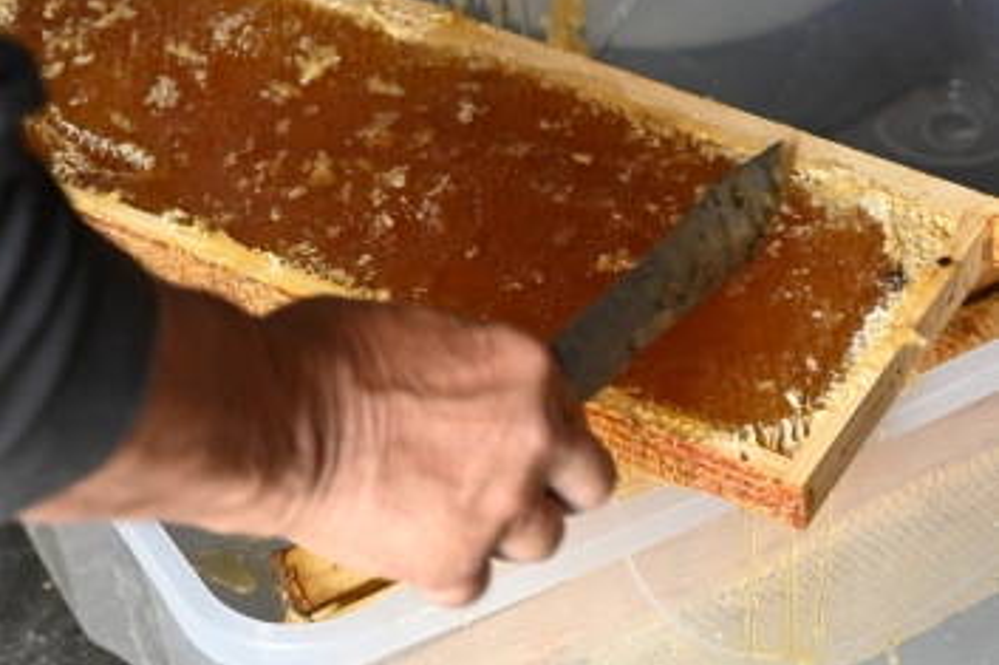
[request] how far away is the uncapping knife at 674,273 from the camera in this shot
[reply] 99.7 centimetres.
